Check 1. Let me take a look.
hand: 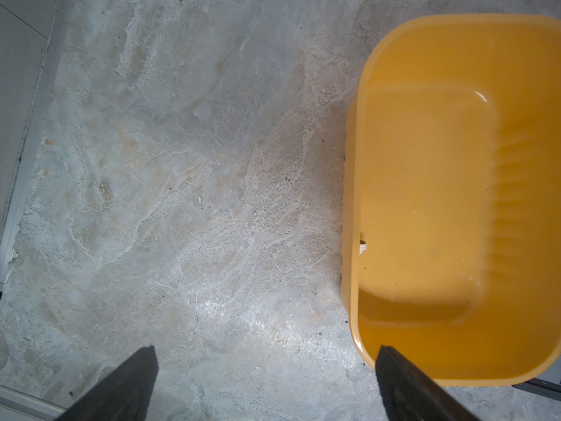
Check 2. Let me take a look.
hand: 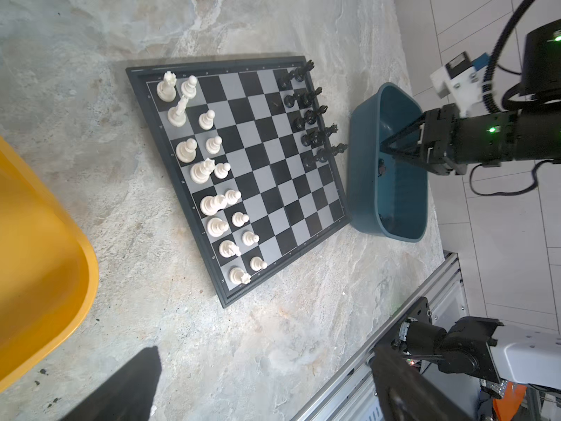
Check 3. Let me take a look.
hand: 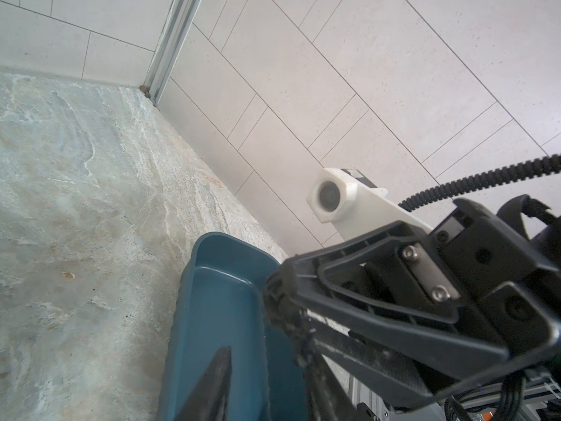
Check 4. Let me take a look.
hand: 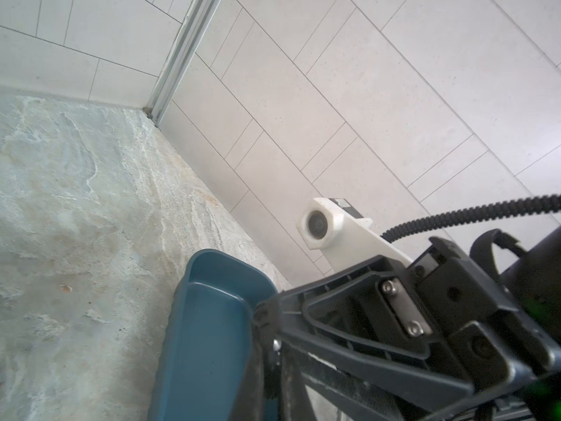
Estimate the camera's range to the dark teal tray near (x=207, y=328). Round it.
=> 32 centimeters
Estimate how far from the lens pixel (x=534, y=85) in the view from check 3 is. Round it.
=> 40 centimeters
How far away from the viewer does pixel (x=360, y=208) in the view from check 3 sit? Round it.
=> 17 centimeters
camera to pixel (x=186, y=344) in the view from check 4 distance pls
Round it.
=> 29 centimeters
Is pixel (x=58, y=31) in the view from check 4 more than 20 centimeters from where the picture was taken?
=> Yes
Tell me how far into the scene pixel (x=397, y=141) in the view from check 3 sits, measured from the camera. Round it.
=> 47 centimeters
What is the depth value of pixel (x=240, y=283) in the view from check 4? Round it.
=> 38 centimeters
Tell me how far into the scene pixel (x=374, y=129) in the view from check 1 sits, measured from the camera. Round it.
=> 23 centimeters
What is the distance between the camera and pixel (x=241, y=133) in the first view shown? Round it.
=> 23 centimeters
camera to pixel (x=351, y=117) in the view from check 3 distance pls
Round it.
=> 48 centimeters
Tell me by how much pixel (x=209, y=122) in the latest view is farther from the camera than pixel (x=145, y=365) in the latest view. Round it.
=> 35 centimeters
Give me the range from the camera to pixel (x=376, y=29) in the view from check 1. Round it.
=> 24 centimeters
